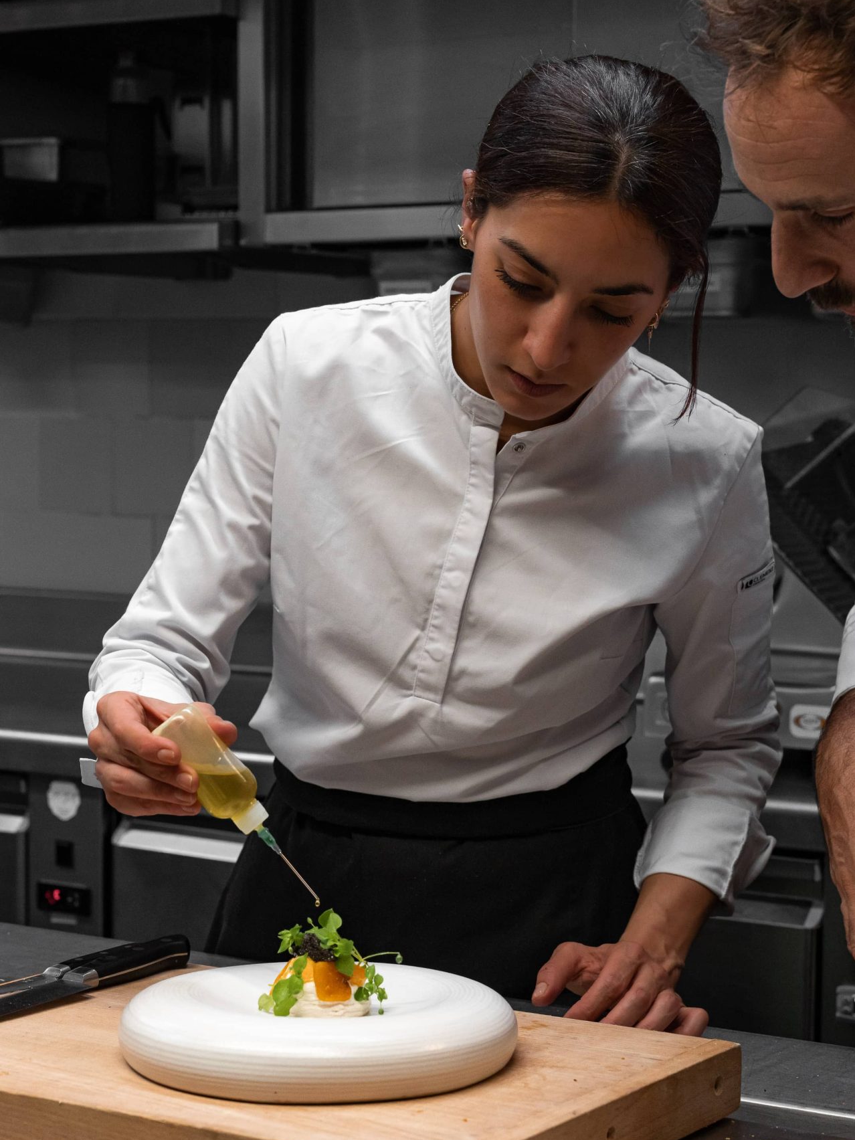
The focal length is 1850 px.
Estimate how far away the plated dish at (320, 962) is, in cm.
130.5
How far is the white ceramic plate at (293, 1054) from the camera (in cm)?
119.9
